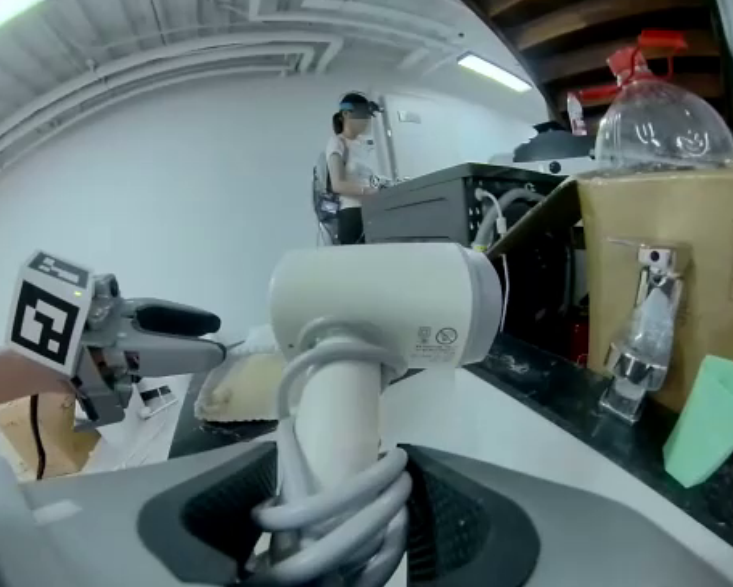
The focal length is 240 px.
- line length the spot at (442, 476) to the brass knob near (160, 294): no brass knob in view
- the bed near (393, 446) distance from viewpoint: no bed in this image
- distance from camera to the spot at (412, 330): 11.6 cm
